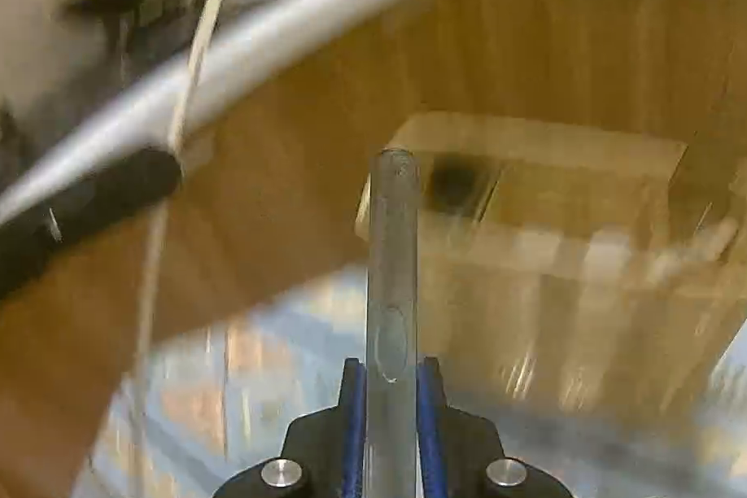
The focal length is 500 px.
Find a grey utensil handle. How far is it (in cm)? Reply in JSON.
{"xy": [396, 192], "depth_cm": 13.8}
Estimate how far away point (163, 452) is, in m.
0.330
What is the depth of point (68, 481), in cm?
56.0
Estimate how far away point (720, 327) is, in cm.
18.6
